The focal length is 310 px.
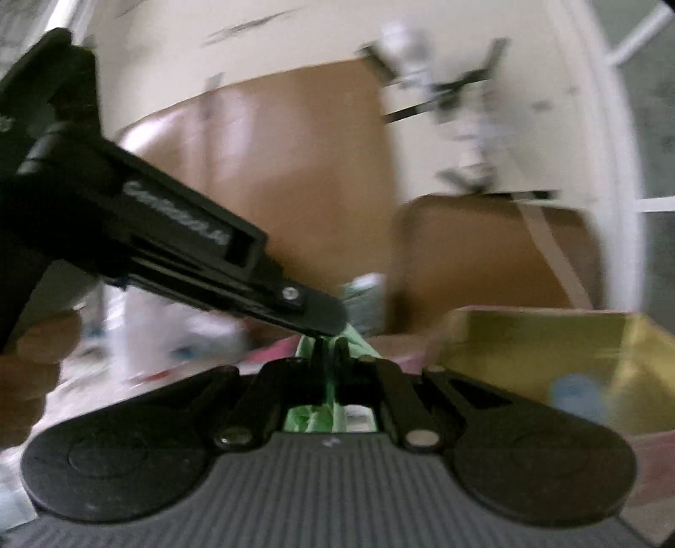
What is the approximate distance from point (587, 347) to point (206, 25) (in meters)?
1.104

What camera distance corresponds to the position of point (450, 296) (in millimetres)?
503

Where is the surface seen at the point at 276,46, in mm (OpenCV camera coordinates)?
(-118, -511, 574)

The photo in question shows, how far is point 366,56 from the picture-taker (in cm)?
52.2

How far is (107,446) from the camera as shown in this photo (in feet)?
0.144

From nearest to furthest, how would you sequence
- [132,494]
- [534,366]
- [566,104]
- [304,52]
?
[132,494] < [534,366] < [566,104] < [304,52]

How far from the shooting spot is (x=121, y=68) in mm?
720

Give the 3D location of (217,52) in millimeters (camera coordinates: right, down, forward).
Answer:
(-279, -551, 615)

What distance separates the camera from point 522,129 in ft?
1.517

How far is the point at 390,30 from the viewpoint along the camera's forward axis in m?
0.402

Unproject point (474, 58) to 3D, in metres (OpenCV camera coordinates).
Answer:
(0.288, -0.420, 0.466)

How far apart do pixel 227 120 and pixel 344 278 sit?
0.434 metres

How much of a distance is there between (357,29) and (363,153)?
11.78 inches

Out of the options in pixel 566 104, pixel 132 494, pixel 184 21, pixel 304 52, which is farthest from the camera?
pixel 184 21

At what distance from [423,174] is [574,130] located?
340 mm

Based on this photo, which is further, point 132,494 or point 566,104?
point 566,104

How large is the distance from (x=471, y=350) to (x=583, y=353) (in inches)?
7.32

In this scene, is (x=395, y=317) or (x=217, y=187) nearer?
(x=395, y=317)

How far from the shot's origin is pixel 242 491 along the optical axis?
0.041 m

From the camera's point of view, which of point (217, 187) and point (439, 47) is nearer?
point (439, 47)

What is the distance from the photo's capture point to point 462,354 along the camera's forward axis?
1.421ft

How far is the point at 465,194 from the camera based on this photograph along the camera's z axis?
503mm

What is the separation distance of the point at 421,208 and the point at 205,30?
2.438 feet
